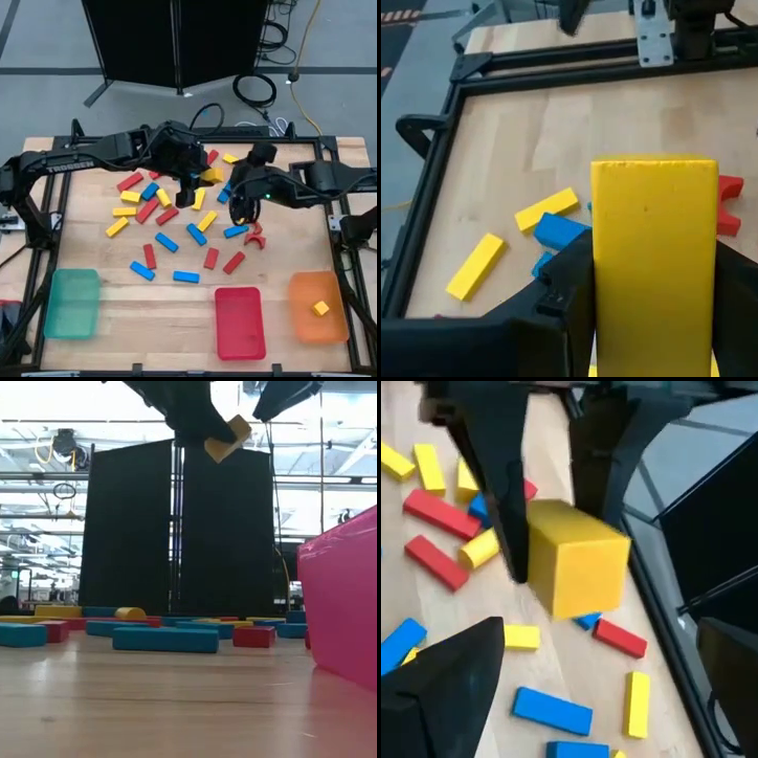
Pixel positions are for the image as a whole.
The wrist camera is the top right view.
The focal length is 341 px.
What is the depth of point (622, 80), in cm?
52.8
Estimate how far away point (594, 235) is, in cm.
8.1
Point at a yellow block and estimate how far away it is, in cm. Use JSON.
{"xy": [652, 261], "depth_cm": 8.0}
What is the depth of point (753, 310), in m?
0.067
